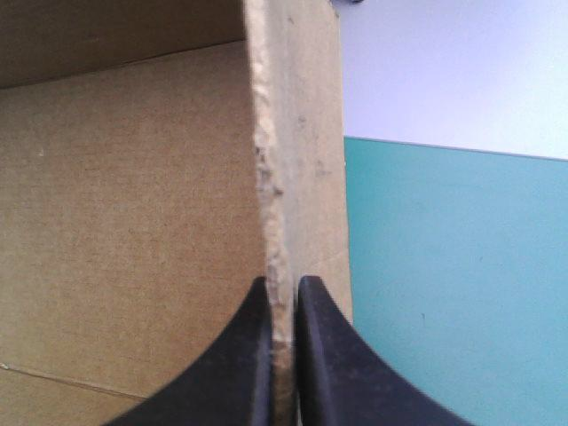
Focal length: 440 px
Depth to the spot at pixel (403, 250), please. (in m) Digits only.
0.509
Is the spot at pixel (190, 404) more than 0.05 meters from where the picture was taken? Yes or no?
yes
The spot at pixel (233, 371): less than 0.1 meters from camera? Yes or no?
yes
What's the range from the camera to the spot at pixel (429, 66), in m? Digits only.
0.633
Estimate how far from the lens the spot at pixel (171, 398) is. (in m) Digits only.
0.065
